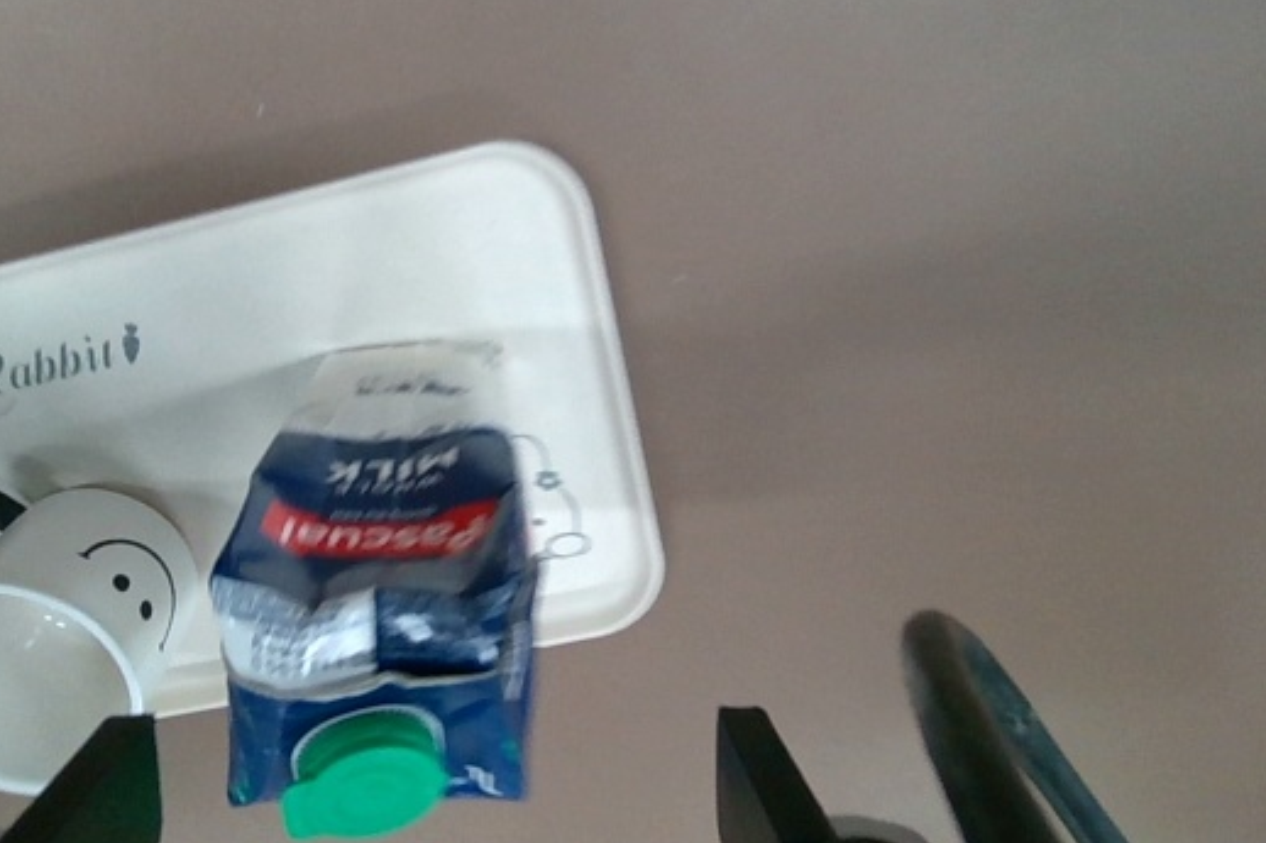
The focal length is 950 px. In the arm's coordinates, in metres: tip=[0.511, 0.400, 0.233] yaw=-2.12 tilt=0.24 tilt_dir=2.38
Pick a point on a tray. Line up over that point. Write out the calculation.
Tray: at (446, 255)
Going straight down, the gripper lands at: (496, 332)
Gap right in the image ≈ -0.019 m
Gap up in the image ≈ 0.032 m
Image right, in the arm's axes = (cos(yaw), sin(yaw)) = (cos(-2.12), sin(-2.12)) = (-0.522, -0.853)
Image up, in the arm's axes = (-sin(yaw), cos(yaw)) = (0.853, -0.522)
Move = gap right × image right + gap up × image up = -0.019 × (-0.522, -0.853) + 0.032 × (0.853, -0.522) = (0.037, 0.000) m
New position = tip + move = (0.511, 0.400) + (0.037, 0.000) = (0.548, 0.400) m
Distance to move = √(0.037² + 0.000²) = 0.037 m
Lined up to begin with (within 0.02 m)? 0.037 ≥ 0.02, so no
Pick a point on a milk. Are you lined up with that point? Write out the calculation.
Milk: at (377, 609)
Going straight down, the gripper lands at: (496, 332)
Gap right in the image ≈ -0.020 m
Gap up in the image ≈ -0.012 m
Image right, in the arm's axes = (cos(yaw), sin(yaw)) = (cos(-2.12), sin(-2.12)) = (-0.522, -0.853)
Image up, in the arm's axes = (-sin(yaw), cos(yaw)) = (0.853, -0.522)
Move = gap right × image right + gap up × image up = -0.020 × (-0.522, -0.853) + (-0.012) × (0.853, -0.522) = (0.000, 0.023) m
New position = tip + move = (0.511, 0.400) + (0.000, 0.023) = (0.511, 0.423) m
Distance to move = √(0.000² + 0.023²) = 0.023 m
Lined up (within 0.02 m)? 0.023 ≥ 0.02, so no
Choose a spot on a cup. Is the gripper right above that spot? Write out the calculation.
Cup: at (30, 634)
Going straight down, the gripper lands at: (496, 332)
Gap right in the image ≈ -0.193 m
Gap up in the image ≈ -0.119 m
Image right, in the arm's axes = (cos(yaw), sin(yaw)) = (cos(-2.12), sin(-2.12)) = (-0.522, -0.853)
Image up, in the arm's axes = (-sin(yaw), cos(yaw)) = (0.853, -0.522)
Move = gap right × image right + gap up × image up = -0.193 × (-0.522, -0.853) + (-0.119) × (0.853, -0.522) = (-0.001, 0.227) m
New position = tip + move = (0.511, 0.400) + (-0.001, 0.227) = (0.510, 0.627) m
Distance to move = √((-0.001)² + 0.227²) = 0.227 m
Lined up (within 0.02 m)? 0.227 ≥ 0.02, so no
